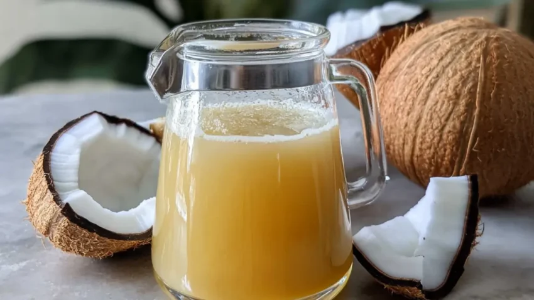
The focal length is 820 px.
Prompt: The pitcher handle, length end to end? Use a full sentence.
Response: The object referred to as the pitcher handle is roughly 8.3 cm long.

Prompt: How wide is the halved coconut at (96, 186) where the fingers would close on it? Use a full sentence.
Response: The real width of the halved coconut at (96, 186) is roughly 8.6 cm.

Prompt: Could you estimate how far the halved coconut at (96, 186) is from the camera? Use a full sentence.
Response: Along the camera's viewing axis, the halved coconut at (96, 186) is 52.9 cm out.

